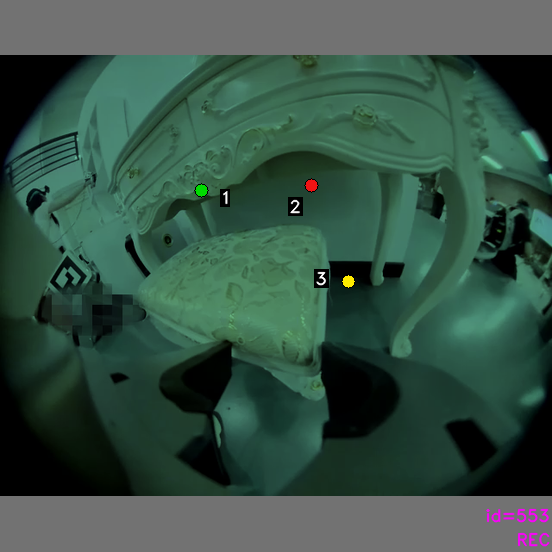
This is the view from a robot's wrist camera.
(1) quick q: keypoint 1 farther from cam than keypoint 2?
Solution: No
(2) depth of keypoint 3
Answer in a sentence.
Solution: The distance from the camera to keypoint 3 comes out to 0.664 meters.
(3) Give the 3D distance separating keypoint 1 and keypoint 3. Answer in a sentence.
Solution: In the real scene, keypoint 1 and keypoint 3 are separated by 0.729 meters, point to point.
